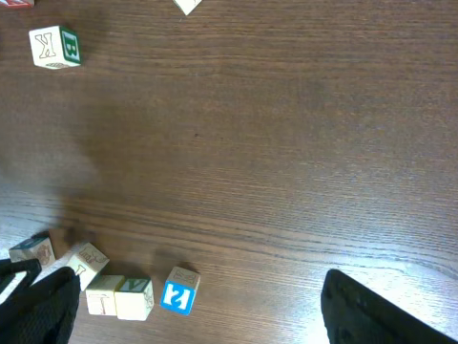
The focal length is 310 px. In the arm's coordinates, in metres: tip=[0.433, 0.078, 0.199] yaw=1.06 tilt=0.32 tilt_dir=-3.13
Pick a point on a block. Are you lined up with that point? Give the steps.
Block: pixel (53, 41)
Where the gripper would land: (235, 176)
Gap right in the picture ≈ -0.162 m
Gap up in the picture ≈ 0.121 m
Picture right, in the arm's axes = (cos(yaw), sin(yaw)) = (cos(1.06), sin(1.06)) = (0.489, 0.872)
Picture up, in the arm's axes = (-sin(yaw), cos(yaw)) = (-0.872, 0.489)
Move = gap right × picture right + gap up × picture up = -0.162 × (0.489, 0.872) + 0.121 × (-0.872, 0.489) = (-0.185, -0.082) m
New position = tip + move = (0.433, 0.078) + (-0.185, -0.082) = (0.248, -0.004) m
Distance to move = √((-0.185)² + (-0.082)²) = 0.202 m
Lined up (within 0.02 m)? 0.202 ≥ 0.02, so no
